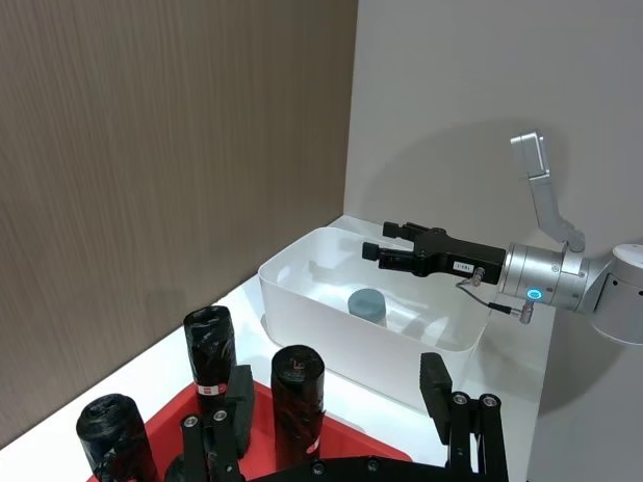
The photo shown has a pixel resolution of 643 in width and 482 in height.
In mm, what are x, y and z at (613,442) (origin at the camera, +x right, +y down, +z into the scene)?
(625, 431, 874)

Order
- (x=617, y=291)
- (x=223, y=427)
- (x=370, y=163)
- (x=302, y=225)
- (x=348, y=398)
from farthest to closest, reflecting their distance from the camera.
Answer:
(x=370, y=163) > (x=302, y=225) > (x=348, y=398) > (x=617, y=291) > (x=223, y=427)

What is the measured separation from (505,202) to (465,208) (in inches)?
3.08

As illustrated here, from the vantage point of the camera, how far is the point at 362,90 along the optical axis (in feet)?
2.87

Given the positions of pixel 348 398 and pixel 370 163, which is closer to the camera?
pixel 348 398

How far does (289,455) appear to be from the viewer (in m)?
0.38

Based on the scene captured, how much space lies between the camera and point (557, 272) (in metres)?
0.40

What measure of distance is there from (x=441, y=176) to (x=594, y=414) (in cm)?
60.9

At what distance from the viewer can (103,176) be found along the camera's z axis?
45.8 centimetres

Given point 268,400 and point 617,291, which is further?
point 268,400

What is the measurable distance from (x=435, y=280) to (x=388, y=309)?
98 mm

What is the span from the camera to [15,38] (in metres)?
0.35

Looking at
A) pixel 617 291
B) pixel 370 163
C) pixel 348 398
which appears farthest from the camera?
pixel 370 163

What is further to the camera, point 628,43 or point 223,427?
point 628,43

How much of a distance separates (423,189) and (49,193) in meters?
0.69

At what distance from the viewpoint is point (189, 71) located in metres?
0.52

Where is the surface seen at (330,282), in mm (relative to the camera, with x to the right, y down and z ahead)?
(16, 72, 719)

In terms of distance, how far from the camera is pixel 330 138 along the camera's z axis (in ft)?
2.84

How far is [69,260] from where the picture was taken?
0.45m

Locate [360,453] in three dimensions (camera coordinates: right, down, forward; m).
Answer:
(0.038, 0.206, 0.397)

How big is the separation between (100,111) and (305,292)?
40.4 centimetres

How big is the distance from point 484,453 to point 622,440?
38.68 inches

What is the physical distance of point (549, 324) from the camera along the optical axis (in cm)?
67.1
